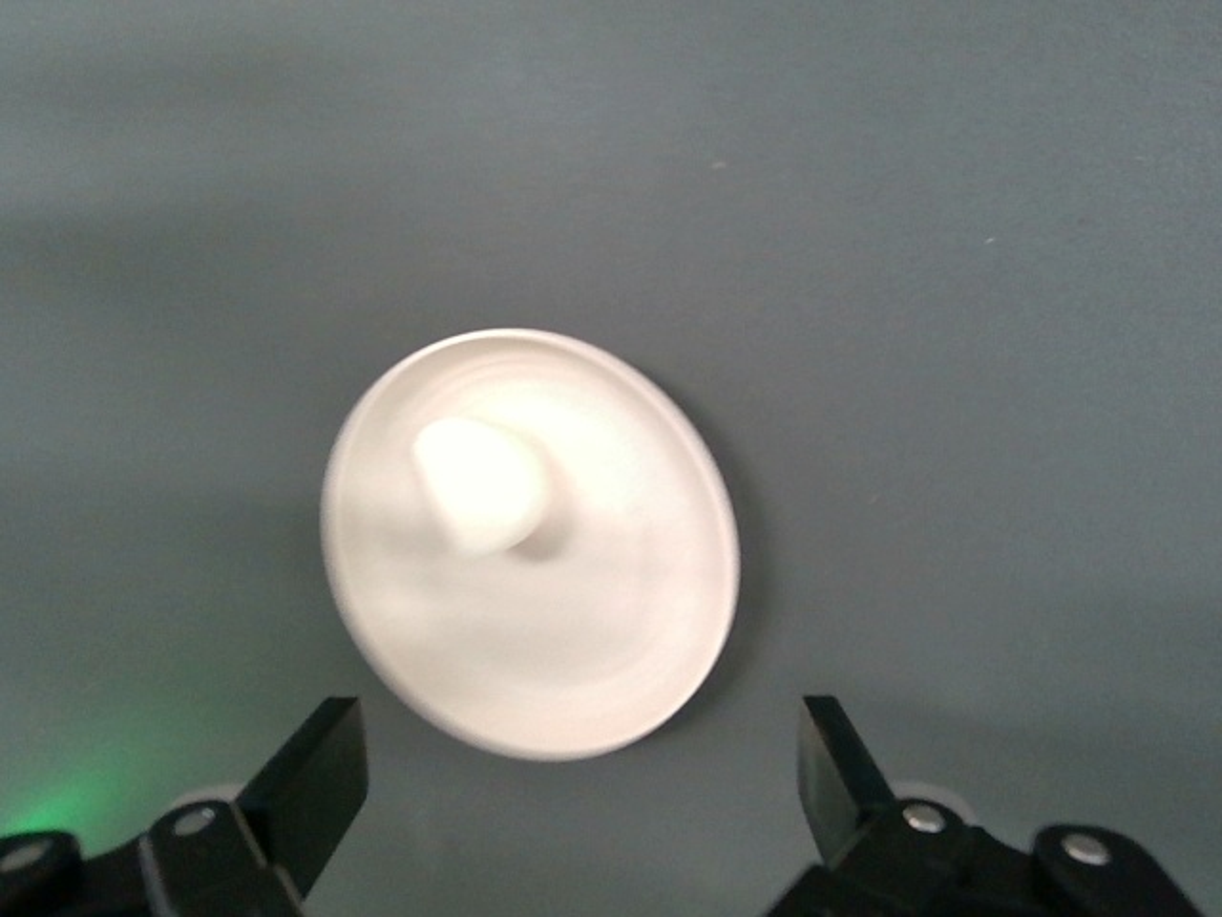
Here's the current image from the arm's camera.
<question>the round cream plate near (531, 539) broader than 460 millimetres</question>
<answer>Nope.</answer>
